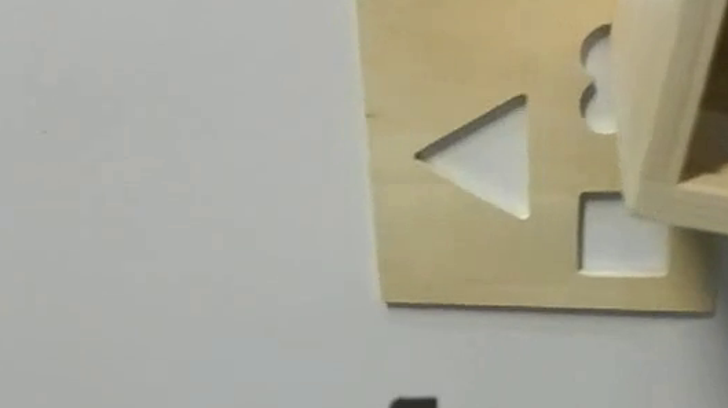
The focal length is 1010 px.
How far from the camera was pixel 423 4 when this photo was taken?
1.170 ft

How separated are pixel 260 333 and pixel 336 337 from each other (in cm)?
3.2

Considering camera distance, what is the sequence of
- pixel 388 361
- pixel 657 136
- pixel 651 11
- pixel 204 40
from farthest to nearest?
1. pixel 388 361
2. pixel 204 40
3. pixel 651 11
4. pixel 657 136

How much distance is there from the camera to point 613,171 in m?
0.367

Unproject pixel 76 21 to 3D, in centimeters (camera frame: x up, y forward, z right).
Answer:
(6.3, 38.7, -9.9)

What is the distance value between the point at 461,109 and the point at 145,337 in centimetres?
17.4

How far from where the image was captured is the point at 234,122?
392 millimetres

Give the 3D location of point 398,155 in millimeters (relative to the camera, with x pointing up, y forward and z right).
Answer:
(18, 382, 13)

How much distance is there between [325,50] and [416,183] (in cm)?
5.8

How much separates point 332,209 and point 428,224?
0.038 m

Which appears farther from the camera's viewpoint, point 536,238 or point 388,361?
point 388,361

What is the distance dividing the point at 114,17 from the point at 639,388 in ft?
0.809

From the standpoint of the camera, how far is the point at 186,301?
43.2cm

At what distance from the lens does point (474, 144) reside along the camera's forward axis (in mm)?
374

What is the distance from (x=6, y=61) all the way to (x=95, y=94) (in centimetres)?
3.3

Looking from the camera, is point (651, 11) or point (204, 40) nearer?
point (651, 11)

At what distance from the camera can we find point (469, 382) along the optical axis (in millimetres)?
423

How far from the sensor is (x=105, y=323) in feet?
1.460

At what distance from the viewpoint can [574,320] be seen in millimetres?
400

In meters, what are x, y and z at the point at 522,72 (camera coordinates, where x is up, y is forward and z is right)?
(0.047, 0.358, 0.056)

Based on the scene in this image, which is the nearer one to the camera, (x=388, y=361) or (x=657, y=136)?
(x=657, y=136)

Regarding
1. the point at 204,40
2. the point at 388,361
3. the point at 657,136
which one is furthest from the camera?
the point at 388,361

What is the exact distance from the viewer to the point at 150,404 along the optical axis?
1.512 ft
